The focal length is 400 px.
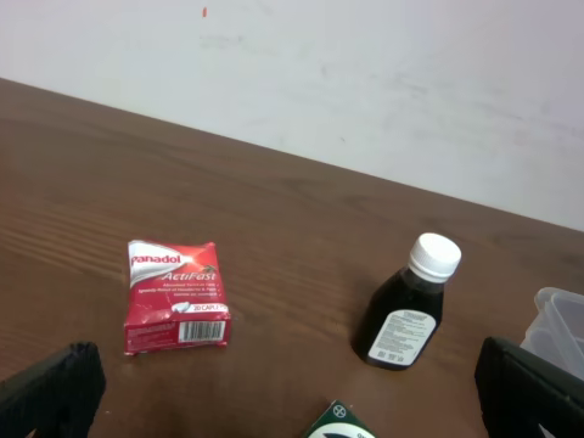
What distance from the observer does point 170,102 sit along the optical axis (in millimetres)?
601

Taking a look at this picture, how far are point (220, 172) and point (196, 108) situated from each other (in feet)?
0.480

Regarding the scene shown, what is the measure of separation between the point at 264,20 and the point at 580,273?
528mm

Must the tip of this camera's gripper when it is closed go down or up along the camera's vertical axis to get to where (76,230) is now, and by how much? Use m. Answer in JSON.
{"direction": "up", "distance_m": 0.023}

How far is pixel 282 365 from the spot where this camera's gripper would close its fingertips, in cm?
20.9

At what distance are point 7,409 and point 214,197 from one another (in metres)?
0.406

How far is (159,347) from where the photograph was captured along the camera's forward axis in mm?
272

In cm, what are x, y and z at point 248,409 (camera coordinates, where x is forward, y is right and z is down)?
(25.6, -2.8, 12.4)

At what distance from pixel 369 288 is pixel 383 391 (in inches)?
4.38

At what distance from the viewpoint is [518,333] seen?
0.384m

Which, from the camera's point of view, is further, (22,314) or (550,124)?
(550,124)

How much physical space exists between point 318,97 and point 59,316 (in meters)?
0.431

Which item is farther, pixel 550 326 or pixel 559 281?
pixel 559 281

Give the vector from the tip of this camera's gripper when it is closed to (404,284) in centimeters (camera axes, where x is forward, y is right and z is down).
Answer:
(17.9, 8.1, 1.1)

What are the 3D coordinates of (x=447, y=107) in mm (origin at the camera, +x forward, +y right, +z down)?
(552, 214, -154)

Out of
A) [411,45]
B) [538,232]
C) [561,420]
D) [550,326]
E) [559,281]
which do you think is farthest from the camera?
[538,232]

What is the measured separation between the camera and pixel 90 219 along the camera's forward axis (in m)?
0.379

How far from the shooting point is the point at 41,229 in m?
0.351

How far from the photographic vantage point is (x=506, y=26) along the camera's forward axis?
1.619 feet

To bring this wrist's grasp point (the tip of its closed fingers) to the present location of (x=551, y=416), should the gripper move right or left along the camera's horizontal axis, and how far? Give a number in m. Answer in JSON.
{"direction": "right", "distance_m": 0.050}

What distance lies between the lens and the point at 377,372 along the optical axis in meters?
0.305

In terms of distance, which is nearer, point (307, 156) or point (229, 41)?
point (229, 41)

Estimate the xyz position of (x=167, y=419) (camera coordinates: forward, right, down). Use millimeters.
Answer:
(238, -76, 122)

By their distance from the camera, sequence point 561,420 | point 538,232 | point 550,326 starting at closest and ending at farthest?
point 561,420 < point 550,326 < point 538,232

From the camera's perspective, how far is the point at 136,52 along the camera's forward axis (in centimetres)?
57.0

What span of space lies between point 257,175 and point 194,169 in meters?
0.084

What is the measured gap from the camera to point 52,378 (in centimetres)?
7.4
